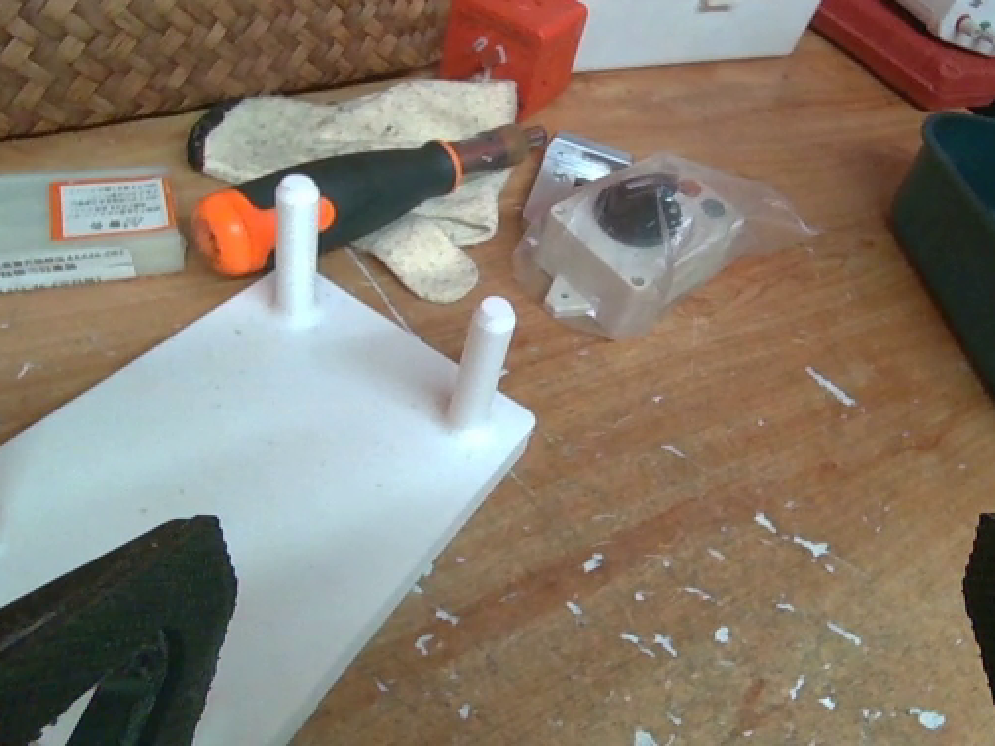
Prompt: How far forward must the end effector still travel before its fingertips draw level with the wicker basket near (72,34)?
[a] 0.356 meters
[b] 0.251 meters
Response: [b]

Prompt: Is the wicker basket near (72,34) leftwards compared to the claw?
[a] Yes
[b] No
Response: [a]

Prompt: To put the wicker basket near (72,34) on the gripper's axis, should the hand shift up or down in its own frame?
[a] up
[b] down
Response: [a]

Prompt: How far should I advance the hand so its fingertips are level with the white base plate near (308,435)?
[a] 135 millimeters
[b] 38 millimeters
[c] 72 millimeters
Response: [a]

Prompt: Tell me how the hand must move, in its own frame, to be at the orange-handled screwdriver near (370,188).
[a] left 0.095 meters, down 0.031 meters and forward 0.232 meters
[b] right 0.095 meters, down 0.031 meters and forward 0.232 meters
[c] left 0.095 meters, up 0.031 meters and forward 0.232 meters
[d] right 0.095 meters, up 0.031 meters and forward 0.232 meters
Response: [a]

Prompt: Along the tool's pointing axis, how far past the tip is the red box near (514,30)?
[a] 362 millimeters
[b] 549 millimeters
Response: [a]

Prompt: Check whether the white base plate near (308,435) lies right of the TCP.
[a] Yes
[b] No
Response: [b]

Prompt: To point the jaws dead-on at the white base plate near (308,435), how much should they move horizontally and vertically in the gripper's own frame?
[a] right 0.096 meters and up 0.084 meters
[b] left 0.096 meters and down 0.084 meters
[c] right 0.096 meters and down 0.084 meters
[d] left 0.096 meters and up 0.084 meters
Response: [b]

